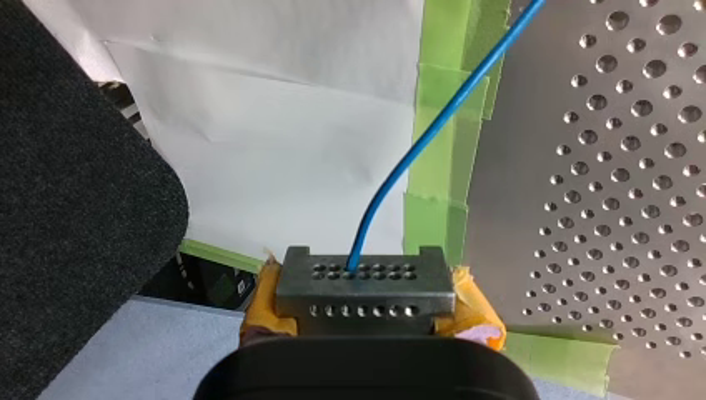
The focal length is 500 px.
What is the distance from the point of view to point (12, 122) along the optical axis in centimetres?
38.1

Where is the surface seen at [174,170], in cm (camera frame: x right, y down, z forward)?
(-16.4, -3.9, 45.6)

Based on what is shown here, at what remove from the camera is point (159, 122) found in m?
0.432

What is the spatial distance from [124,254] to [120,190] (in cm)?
5.5

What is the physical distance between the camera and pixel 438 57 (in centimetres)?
26.6

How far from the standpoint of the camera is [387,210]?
356mm

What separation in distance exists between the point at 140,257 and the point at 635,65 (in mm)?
401

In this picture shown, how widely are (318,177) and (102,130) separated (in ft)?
0.668

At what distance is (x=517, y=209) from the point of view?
310 mm

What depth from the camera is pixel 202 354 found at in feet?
1.555

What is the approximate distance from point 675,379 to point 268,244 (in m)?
0.325

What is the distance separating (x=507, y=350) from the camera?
0.395 meters

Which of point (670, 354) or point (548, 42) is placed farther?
point (670, 354)

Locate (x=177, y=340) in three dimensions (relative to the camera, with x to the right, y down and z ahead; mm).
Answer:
(-168, 120, 476)

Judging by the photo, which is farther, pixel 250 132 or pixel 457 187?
pixel 250 132

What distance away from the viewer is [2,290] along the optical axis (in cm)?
37.2

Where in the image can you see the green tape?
[438, 109]

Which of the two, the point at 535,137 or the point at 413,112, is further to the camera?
the point at 413,112
